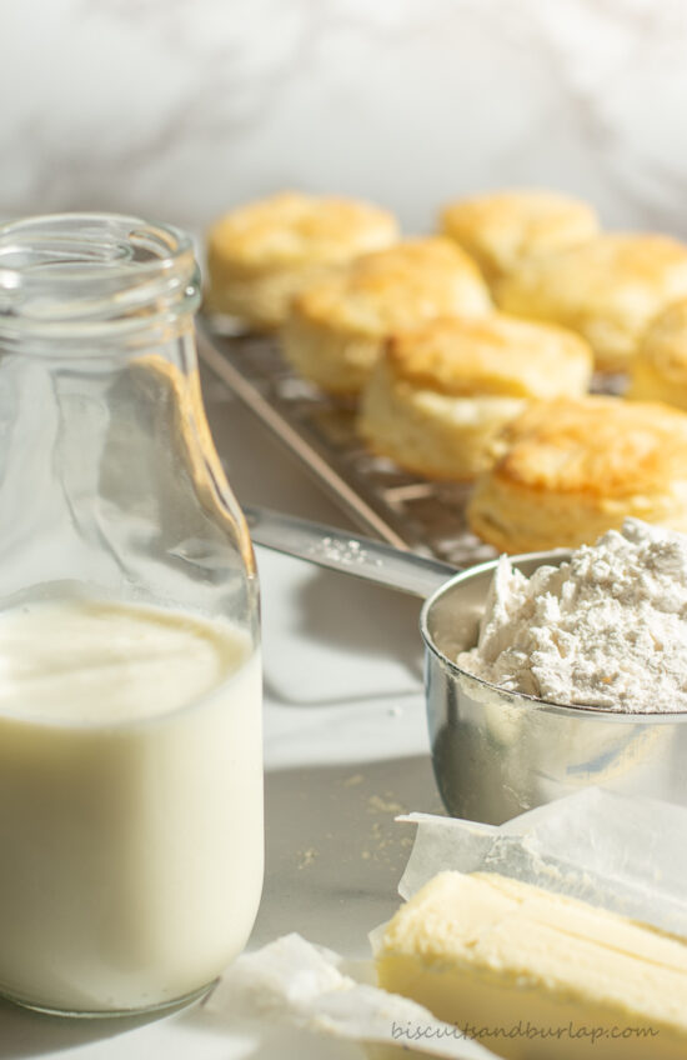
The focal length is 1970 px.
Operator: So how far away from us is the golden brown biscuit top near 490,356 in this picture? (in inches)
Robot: approx. 22.2 inches
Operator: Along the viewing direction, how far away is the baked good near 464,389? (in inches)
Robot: approx. 22.1 inches
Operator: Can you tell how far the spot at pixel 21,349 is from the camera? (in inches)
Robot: approx. 14.1 inches
